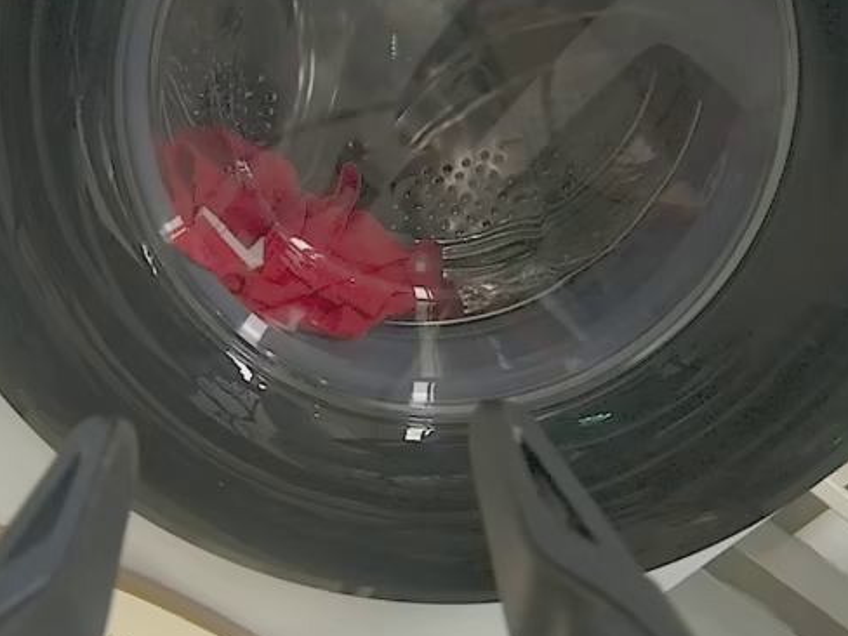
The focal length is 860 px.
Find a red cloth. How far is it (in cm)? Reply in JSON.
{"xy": [301, 252], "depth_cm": 43.4}
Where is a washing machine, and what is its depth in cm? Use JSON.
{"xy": [355, 53], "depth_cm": 38.8}
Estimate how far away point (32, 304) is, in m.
0.374
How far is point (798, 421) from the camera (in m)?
0.372
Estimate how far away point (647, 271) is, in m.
0.404
